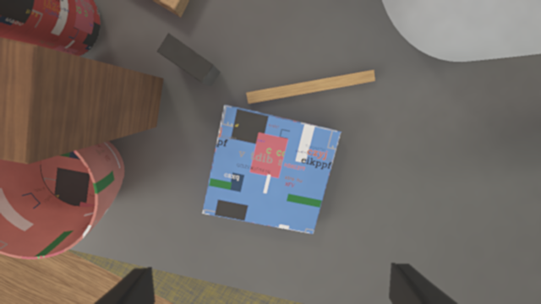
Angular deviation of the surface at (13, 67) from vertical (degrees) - 90°
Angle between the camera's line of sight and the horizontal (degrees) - 79°
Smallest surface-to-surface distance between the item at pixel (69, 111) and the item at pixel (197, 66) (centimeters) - 2 centimeters
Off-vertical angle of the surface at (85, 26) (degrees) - 0°
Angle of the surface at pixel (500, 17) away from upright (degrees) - 2°
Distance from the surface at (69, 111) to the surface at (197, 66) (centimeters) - 10 centimeters
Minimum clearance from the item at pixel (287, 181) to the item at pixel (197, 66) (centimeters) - 2 centimeters
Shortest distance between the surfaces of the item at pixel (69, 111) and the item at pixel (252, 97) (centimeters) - 8 centimeters
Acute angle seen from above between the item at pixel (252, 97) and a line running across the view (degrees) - 10°
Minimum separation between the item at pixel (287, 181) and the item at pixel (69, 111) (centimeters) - 6 centimeters
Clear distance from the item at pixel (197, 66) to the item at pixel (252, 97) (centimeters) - 3 centimeters
